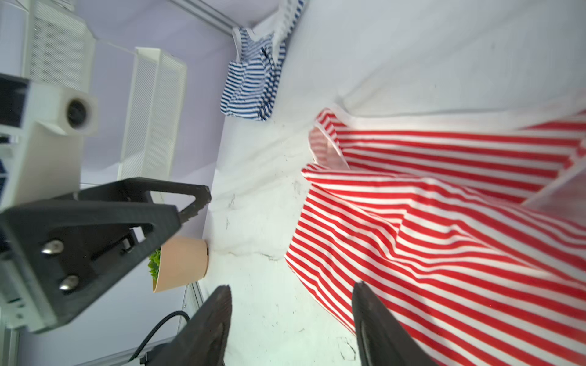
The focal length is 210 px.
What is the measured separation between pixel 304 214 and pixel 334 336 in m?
0.133

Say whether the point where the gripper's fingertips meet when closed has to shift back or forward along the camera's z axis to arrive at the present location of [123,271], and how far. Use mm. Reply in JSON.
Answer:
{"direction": "forward", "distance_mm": 34}

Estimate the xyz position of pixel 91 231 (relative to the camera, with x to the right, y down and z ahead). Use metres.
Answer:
(-0.121, 0.030, 0.126)

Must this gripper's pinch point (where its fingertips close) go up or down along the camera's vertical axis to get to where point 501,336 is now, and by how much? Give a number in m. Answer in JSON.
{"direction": "down", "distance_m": 0.041}

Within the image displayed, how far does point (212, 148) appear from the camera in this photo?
0.651 meters

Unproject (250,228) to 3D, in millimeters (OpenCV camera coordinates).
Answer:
(-80, 94, 418)

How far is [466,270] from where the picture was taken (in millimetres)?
143

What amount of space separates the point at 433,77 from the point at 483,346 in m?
0.193

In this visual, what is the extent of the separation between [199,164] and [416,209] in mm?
623

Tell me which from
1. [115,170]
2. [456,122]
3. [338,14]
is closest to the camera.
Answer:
[456,122]

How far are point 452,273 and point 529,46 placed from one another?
15.6cm

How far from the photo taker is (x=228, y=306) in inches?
3.70

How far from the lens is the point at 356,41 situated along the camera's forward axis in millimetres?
259

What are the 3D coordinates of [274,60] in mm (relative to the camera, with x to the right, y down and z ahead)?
(-27, -206, 383)

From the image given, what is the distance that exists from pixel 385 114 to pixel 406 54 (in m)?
0.057

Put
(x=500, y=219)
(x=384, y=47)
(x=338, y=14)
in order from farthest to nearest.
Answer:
1. (x=338, y=14)
2. (x=384, y=47)
3. (x=500, y=219)

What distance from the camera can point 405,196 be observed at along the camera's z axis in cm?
15.2

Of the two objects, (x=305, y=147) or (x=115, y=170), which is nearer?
(x=305, y=147)

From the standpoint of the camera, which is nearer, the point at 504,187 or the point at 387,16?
the point at 504,187

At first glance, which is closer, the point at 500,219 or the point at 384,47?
the point at 500,219

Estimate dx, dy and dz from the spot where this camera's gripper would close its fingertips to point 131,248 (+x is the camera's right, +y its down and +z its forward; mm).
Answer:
(-100, -10, 34)

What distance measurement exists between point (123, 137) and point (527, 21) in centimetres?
68.7

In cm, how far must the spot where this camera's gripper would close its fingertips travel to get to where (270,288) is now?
27.4

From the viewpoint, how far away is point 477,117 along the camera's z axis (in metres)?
0.157

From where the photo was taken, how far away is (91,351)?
0.634 meters

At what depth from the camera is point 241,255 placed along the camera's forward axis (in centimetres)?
43.5

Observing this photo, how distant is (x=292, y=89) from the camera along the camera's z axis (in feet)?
1.177
